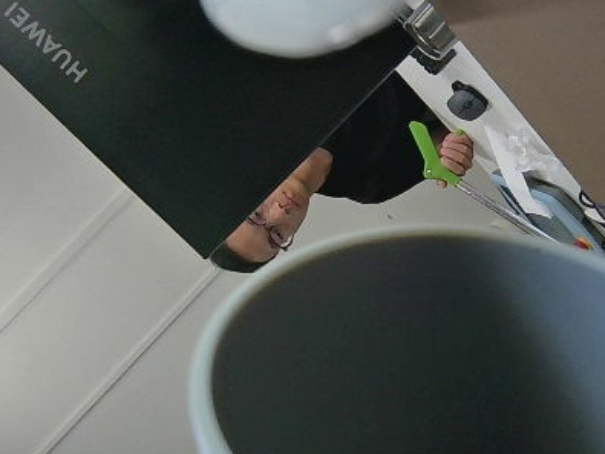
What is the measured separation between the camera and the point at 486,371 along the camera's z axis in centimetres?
14.8

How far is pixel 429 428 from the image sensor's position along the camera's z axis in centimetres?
15.4

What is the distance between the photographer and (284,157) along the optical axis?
730 millimetres

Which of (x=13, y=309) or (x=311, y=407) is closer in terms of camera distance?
(x=311, y=407)

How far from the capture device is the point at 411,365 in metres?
0.15

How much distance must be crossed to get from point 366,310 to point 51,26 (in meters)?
0.70

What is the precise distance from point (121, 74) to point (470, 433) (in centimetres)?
65.6

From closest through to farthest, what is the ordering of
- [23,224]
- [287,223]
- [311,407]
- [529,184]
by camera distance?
[311,407] → [529,184] → [287,223] → [23,224]

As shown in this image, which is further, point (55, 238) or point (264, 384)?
point (55, 238)

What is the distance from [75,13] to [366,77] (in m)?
0.30

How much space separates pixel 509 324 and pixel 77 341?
2735mm

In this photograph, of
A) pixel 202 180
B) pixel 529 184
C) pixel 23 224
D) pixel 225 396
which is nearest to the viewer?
pixel 225 396

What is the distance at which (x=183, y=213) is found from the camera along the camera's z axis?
728mm

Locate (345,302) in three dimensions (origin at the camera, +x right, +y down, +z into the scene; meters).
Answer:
(0.009, 0.015, 0.140)

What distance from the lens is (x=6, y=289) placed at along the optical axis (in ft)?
8.60

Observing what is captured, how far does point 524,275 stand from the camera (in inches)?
5.42

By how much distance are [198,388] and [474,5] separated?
59.6 centimetres

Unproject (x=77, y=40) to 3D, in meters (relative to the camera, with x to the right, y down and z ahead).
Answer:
(-0.228, -0.190, 0.746)

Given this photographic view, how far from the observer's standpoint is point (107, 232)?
8.651 feet

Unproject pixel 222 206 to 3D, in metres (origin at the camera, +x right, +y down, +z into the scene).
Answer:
(-0.080, -0.021, 0.728)

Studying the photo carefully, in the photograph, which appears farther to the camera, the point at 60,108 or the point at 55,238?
the point at 55,238

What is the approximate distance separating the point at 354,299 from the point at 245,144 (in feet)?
1.97

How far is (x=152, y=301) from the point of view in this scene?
107.09 inches
